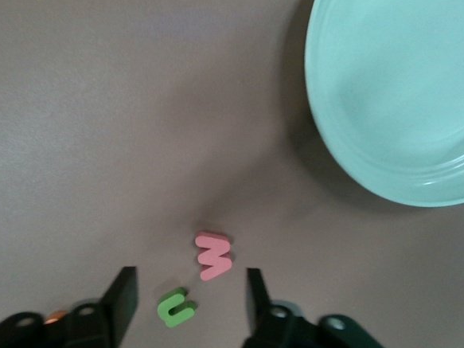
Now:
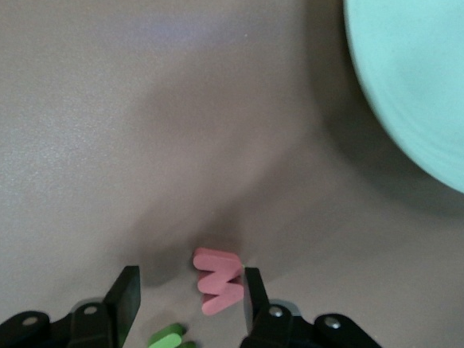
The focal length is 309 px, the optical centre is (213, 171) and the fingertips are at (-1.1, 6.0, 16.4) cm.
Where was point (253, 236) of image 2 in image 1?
[239, 223]
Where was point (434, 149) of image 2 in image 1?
[367, 165]
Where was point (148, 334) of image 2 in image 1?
[159, 295]
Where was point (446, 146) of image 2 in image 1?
[376, 163]
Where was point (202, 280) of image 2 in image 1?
[201, 255]
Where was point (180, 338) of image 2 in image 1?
[183, 297]
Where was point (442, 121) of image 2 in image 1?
[374, 144]
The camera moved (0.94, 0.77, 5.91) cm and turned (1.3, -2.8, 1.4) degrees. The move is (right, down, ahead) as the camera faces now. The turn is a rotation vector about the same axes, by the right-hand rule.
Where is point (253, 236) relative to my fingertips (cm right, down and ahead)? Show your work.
In image 1: (239, 223)
Lens distortion: small
With the camera's turn undone = (239, 223) rotated by (-1.3, 2.8, -1.4) degrees = (256, 230)
Parallax in y = 230 - 236 = -6 px, too small to triangulate
Depth by eye ≈ 16.3 cm
Right of the camera = (x - centre x) · depth / focal length = (253 - 213) · 16.3 / 309 = 2.1 cm
Down from the camera = (y - centre y) · depth / focal length = (236 - 171) · 16.3 / 309 = 3.4 cm
Offset = (right, down, depth) - fingertips = (2.1, 3.4, 16.3) - (-1.1, 6.0, 16.4) = (3.2, -2.6, -0.1) cm
Is that point where the fingertips would close? no
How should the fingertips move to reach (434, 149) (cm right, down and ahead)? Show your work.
In image 1: (367, 165)
Lens distortion: small
With the camera's turn undone = (367, 165) rotated by (-1.3, 2.8, -1.4) degrees = (386, 168)
Parallax in x = 386 - 434 = -48 px
Pixels from centre = 386 - 213 = 173 px
Depth = (focal length · move right - pixels from centre · move ahead) / parallax = (309 · 0.94 - 173 · 5.91) / (-48) = (290.46 - 1022.43) / (-48) = -731.97 / (-48) = 15.2 cm
Right of the camera = (x - centre x) · depth / focal length = (434 - 213) · 15.2 / 309 = 10.9 cm
Down from the camera = (y - centre y) · depth / focal length = (149 - 171) · 15.2 / 309 = -1.1 cm
Offset = (right, down, depth) - fingertips = (10.9, -1.1, 15.2) - (-1.1, 6.0, 16.4) = (12.0, -7.1, -1.2) cm
Is that point where the fingertips would close? no
